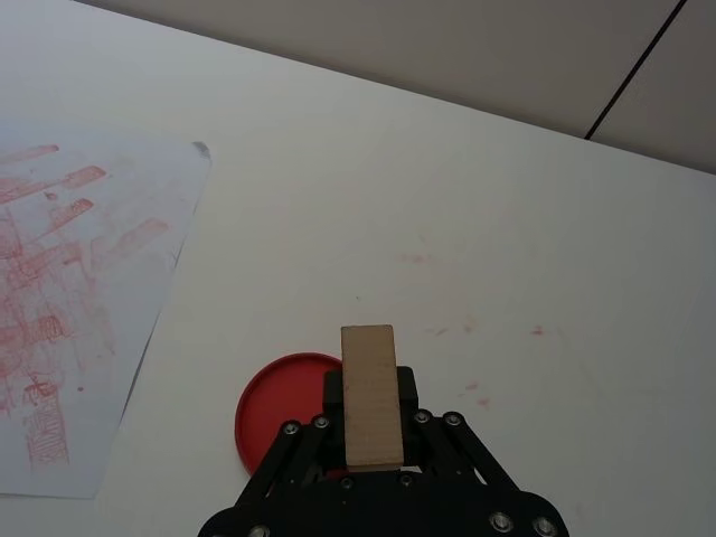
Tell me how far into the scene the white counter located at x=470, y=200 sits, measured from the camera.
About 12.1 inches.
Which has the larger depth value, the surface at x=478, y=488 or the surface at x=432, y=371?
The surface at x=432, y=371.
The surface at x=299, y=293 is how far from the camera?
About 9.3 inches.
